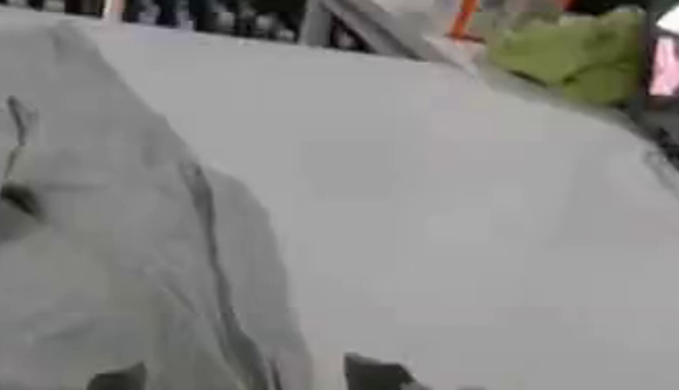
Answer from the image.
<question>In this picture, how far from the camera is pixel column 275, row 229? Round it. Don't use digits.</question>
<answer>thirty-nine centimetres</answer>
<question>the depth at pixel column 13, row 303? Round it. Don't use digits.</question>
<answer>twenty-seven centimetres</answer>
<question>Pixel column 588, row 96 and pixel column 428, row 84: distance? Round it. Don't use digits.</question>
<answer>twenty-one centimetres</answer>
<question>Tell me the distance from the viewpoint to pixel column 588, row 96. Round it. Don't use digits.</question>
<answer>eighty-one centimetres</answer>
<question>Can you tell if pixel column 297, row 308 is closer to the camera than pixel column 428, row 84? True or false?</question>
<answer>true</answer>
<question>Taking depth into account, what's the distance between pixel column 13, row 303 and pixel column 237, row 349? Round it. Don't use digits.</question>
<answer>ten centimetres</answer>
